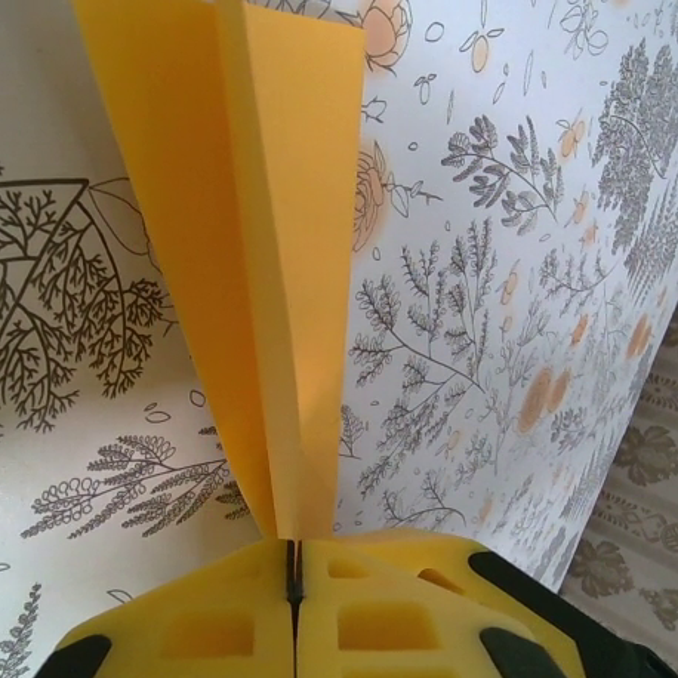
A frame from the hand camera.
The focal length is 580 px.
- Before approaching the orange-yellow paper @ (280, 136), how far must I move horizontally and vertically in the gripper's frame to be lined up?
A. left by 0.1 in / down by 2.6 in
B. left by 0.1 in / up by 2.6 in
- B
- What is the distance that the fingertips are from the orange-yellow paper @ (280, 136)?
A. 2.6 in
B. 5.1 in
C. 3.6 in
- A
